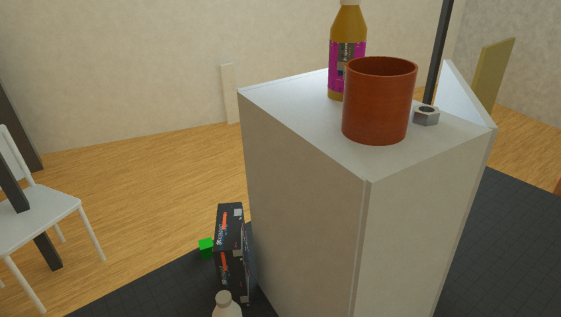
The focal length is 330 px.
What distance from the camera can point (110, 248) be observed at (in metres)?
2.115

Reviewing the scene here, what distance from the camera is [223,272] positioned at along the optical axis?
72.3 cm

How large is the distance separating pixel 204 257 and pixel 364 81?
738mm

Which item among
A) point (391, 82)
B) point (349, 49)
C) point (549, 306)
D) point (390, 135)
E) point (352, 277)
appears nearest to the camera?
point (391, 82)

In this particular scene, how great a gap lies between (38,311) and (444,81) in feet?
7.129

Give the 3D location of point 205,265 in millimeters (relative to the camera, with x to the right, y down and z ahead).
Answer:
(-208, 295, 917)

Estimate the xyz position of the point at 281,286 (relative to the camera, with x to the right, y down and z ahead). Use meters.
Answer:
(0.002, 0.268, 0.693)

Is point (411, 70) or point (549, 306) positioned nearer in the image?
point (411, 70)

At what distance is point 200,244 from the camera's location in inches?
36.62

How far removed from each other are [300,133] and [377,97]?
0.366ft

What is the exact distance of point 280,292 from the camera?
0.715 metres

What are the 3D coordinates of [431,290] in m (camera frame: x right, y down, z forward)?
(0.266, 0.232, 0.583)

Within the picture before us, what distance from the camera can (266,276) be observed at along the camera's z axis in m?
0.766

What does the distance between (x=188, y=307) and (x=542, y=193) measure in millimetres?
1182

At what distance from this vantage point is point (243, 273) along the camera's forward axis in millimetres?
730

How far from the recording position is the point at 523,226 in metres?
0.997

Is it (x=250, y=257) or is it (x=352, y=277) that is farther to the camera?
(x=250, y=257)

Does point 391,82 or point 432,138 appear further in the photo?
point 432,138

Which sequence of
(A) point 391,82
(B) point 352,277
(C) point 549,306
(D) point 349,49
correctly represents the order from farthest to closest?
1. (C) point 549,306
2. (D) point 349,49
3. (B) point 352,277
4. (A) point 391,82

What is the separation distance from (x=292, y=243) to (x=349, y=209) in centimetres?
21.1

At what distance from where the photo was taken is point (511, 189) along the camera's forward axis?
1149 mm

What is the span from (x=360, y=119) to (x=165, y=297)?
70.6 centimetres

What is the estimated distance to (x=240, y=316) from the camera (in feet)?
2.131
